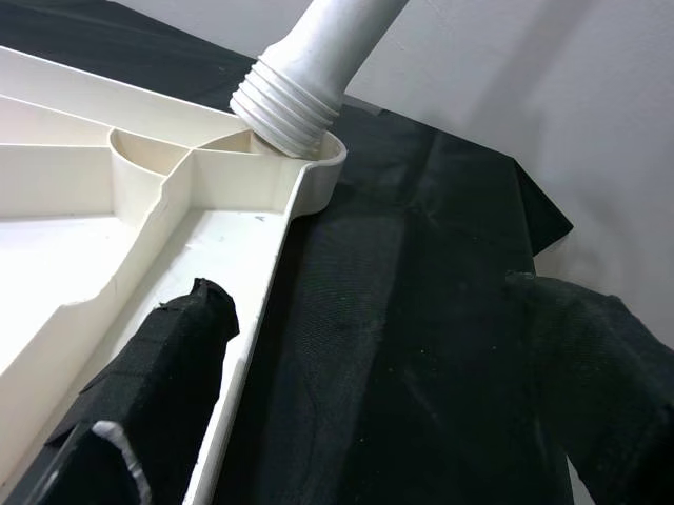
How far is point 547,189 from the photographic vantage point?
0.501 metres

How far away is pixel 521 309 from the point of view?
0.101m

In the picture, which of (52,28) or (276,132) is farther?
(52,28)

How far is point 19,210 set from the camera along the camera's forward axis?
0.209 metres

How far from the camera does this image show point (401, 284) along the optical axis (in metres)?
0.264

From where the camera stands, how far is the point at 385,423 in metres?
0.181

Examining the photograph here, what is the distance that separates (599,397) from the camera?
7.2 cm

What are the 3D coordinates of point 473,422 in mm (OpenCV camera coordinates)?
(61, 77, 193)

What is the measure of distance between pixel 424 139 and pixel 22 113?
1.239 feet

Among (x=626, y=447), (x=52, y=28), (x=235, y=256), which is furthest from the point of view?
(x=52, y=28)

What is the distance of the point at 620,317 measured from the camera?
0.248 feet

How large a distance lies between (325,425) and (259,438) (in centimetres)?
2.7

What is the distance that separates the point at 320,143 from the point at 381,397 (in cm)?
16.7

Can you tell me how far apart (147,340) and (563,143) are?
1.667 ft

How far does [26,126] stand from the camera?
0.225m

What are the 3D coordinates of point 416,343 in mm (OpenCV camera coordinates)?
(41, 48, 226)

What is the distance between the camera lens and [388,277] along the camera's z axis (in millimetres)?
265

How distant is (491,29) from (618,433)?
0.470 meters

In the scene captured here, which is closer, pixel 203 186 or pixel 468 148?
pixel 203 186

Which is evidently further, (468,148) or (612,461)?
(468,148)

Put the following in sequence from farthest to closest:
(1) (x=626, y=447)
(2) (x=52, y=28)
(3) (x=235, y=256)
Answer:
1. (2) (x=52, y=28)
2. (3) (x=235, y=256)
3. (1) (x=626, y=447)

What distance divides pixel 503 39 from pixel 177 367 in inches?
19.11

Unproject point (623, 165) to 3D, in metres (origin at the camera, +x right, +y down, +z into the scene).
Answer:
(0.311, -0.095, 0.468)
